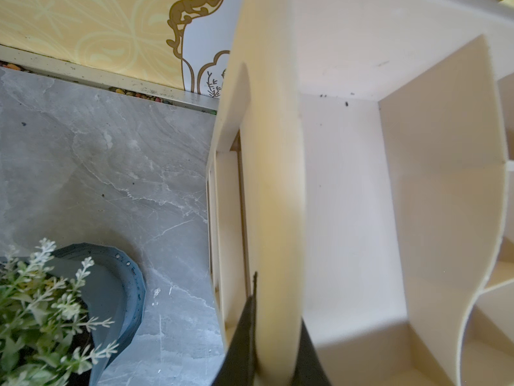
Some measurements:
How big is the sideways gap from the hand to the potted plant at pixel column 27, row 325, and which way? Left: 5.7 in.
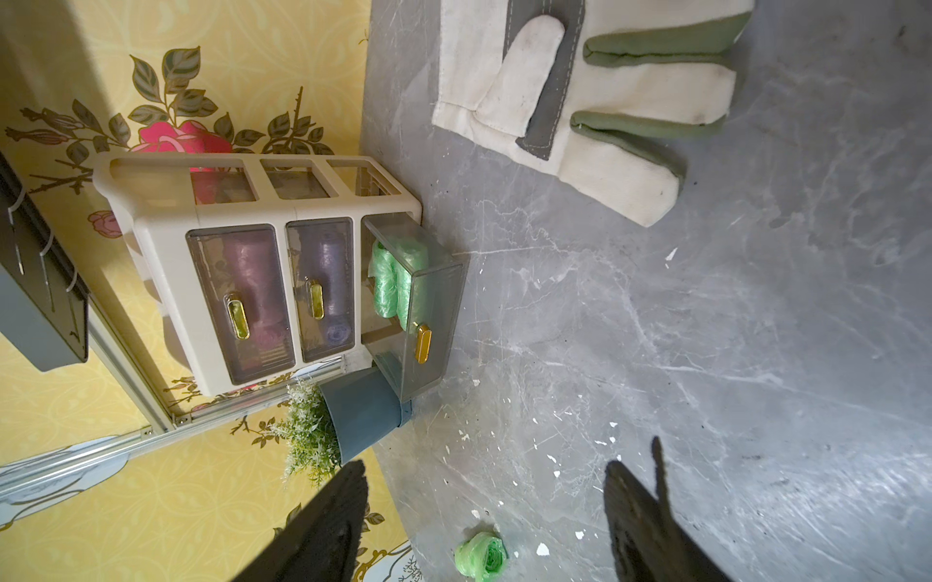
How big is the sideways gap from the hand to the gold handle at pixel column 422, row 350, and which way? Left: 2.5 in.
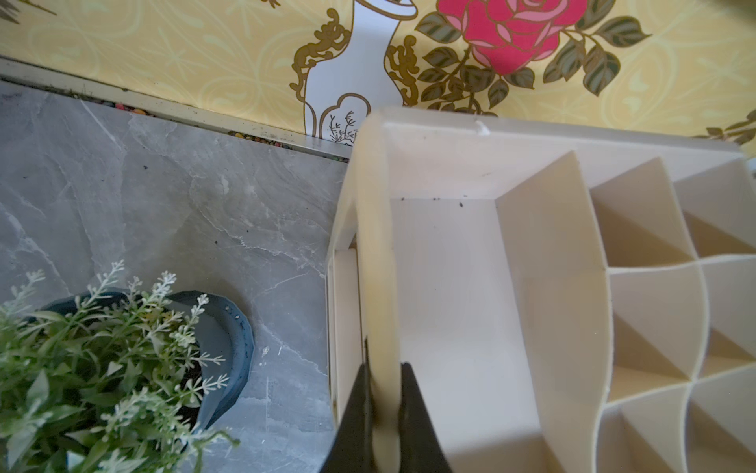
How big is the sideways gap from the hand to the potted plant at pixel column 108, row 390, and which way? Left: 6.1 in.
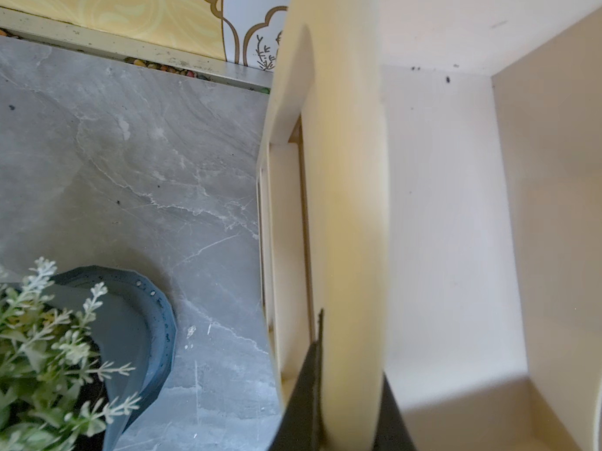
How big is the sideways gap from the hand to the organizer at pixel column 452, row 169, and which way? Right: 2.3 in.
